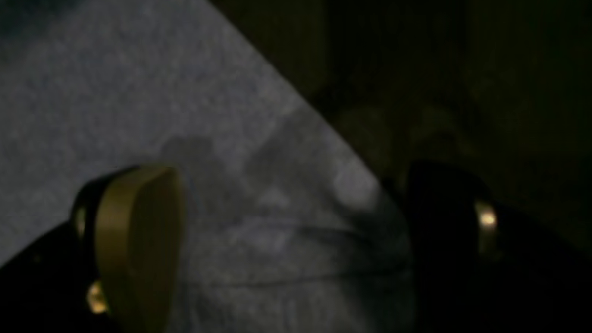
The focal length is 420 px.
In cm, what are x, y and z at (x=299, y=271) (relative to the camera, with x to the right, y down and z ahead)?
(0.1, 2.9, 11.3)

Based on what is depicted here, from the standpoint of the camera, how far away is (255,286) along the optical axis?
0.372 ft

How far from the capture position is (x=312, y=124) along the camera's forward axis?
11.7 cm

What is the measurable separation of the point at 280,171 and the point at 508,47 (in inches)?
2.82

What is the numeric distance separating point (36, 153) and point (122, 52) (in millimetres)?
38

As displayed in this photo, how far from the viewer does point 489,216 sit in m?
0.070

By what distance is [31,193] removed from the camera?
11.7 cm

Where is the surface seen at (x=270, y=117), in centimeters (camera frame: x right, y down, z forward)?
(-0.7, -1.3, 11.8)

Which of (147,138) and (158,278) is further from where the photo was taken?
(147,138)

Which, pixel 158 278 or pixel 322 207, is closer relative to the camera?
pixel 158 278

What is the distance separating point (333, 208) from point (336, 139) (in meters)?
0.019

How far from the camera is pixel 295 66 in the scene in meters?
0.120

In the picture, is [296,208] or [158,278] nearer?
[158,278]

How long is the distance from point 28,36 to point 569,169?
15.6 cm

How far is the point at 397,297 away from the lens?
112 mm

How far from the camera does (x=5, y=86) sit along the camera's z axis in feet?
0.392

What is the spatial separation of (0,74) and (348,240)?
0.110 m

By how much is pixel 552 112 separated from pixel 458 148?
0.090 ft

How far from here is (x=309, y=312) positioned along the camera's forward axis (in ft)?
0.367

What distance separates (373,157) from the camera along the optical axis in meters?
0.117

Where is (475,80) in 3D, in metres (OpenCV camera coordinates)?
(0.050, -0.023, 0.118)
